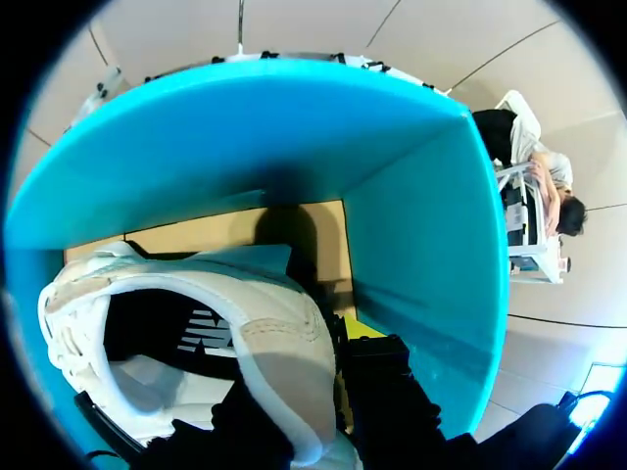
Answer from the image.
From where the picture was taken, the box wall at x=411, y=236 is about 9.6 centimetres away.
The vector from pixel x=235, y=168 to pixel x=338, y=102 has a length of 5.3 centimetres.
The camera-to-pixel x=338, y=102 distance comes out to 4.8 centimetres.
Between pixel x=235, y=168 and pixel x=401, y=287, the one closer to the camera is pixel x=235, y=168.
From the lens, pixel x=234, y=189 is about 10.4 centimetres away.
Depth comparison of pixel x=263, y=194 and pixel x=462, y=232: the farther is pixel x=263, y=194.
